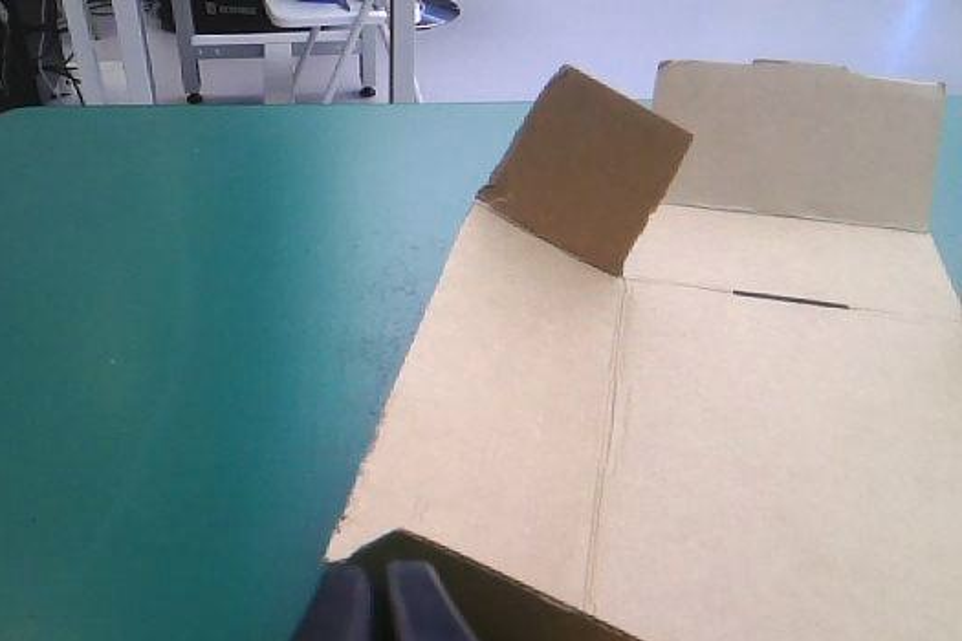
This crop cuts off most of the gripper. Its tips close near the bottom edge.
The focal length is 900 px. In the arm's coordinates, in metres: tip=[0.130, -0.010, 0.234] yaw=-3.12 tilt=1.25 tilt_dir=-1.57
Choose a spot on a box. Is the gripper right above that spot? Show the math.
Box: pixel (688, 440)
Where the gripper would land: below the image
Gap right in the image ≈ 0.155 m
Gap up in the image ≈ 0.238 m
Image right, in the arm's axes = (cos(yaw), sin(yaw)) = (cos(-3.12), sin(-3.12)) = (-1.000, -0.022)
Image up, in the arm's axes = (-sin(yaw), cos(yaw)) = (0.022, -1.000)
Move = gap right × image right + gap up × image up = 0.155 × (-1.000, -0.022) + 0.238 × (0.022, -1.000) = (-0.150, -0.241) m
Target = tip + move = (0.130, -0.010) + (-0.150, -0.241) = (-0.020, -0.251) m
Length of the move = √((-0.150)² + (-0.241)²) = 0.284 m
Lined up (within 0.02 m)? 0.284 ≥ 0.02, so no
